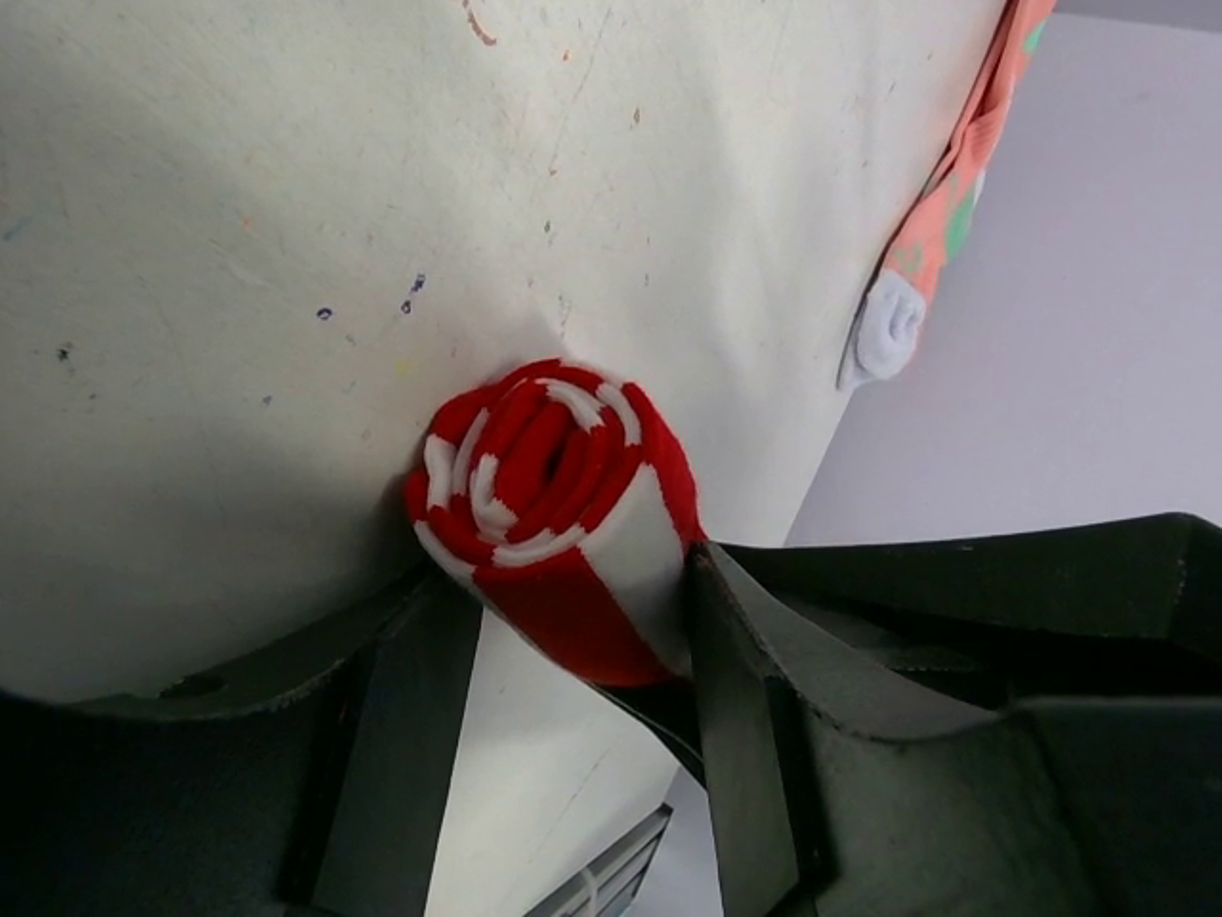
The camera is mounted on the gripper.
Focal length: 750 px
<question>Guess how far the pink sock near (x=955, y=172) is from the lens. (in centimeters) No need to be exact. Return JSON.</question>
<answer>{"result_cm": 48}</answer>
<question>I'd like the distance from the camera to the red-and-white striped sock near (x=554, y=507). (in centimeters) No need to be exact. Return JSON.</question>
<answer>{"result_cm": 11}</answer>
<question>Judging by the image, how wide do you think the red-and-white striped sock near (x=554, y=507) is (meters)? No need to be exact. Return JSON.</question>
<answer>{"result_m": 0.05}</answer>
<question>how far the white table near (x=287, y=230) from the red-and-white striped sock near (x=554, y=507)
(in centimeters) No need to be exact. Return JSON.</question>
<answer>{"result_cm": 5}</answer>
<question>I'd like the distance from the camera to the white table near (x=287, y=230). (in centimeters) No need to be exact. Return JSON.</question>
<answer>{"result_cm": 9}</answer>
